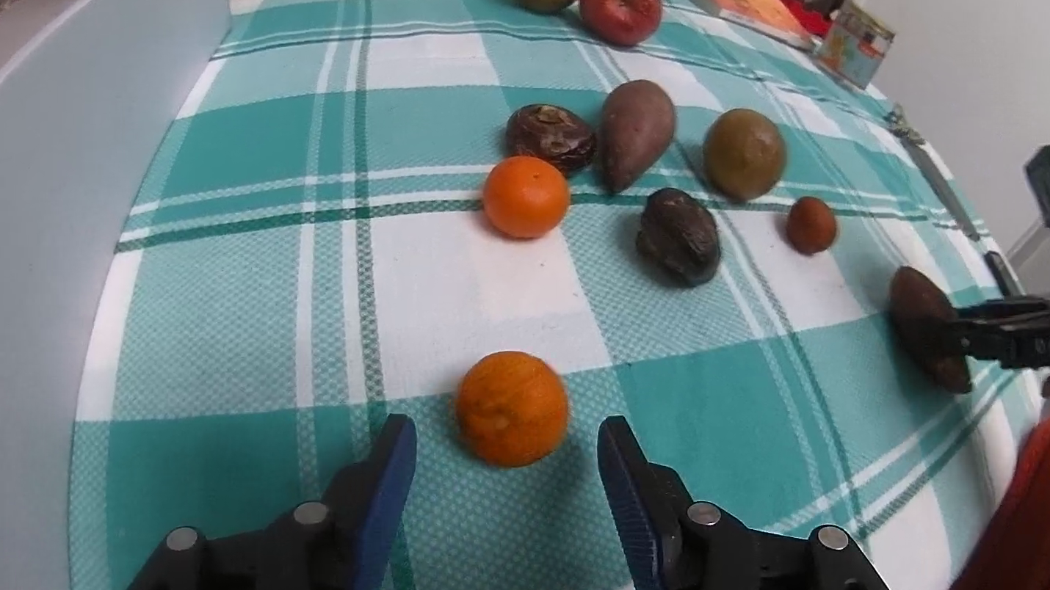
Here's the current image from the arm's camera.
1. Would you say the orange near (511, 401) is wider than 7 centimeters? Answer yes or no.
No
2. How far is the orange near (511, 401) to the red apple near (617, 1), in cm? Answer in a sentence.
In the real scene, the orange near (511, 401) and the red apple near (617, 1) are separated by 31.9 centimeters, point to point.
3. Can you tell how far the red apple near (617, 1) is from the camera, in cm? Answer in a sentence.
The distance between the lens and the red apple near (617, 1) is 28.0 centimeters.
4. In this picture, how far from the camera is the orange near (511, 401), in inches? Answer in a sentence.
The distance between the lens and the orange near (511, 401) is 4.5 inches.
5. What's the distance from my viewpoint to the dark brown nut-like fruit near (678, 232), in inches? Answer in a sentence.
Seen from the camera, the dark brown nut-like fruit near (678, 232) lies at a depth of 6.2 inches.
